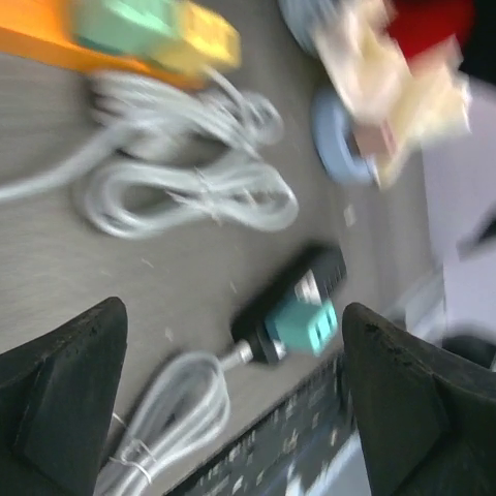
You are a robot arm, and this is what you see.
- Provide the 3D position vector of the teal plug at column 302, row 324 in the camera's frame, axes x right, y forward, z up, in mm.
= [50, 355, -59]
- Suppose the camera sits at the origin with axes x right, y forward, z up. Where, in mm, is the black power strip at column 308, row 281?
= [66, 430, -29]
